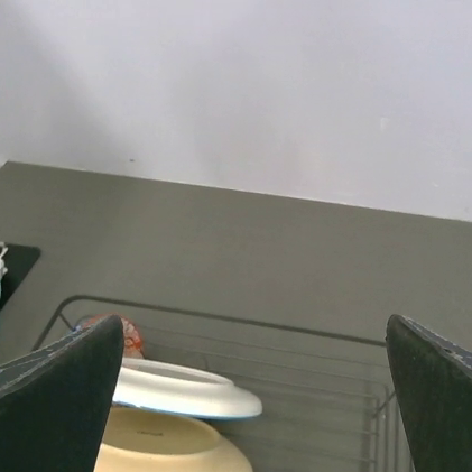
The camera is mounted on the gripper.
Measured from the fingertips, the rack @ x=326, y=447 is 41.8 cm away.
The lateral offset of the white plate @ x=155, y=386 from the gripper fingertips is 8.9 cm left.
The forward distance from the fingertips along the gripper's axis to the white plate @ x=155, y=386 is 7.8 cm.
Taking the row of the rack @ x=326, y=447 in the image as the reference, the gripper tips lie above it.
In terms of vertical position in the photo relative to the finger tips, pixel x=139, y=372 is further down.
